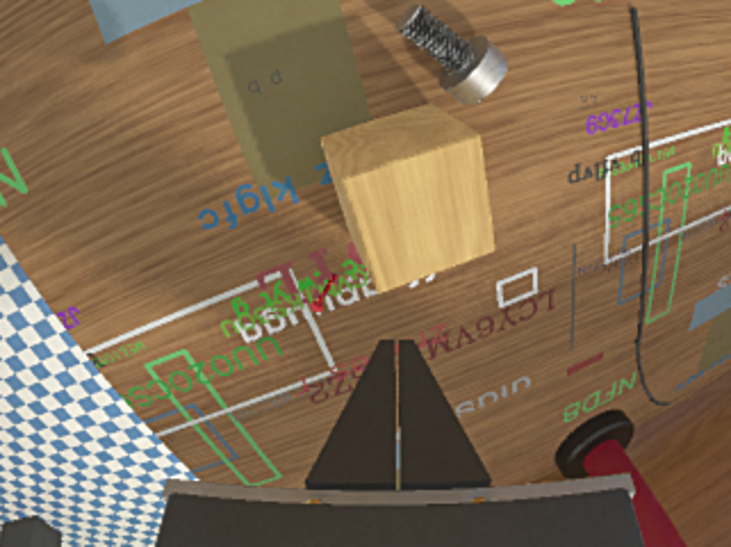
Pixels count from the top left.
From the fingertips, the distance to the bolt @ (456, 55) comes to 12.8 centimetres.
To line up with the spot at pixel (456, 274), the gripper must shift right.
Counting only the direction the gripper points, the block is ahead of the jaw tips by 6.3 centimetres.
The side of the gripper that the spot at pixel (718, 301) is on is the right.
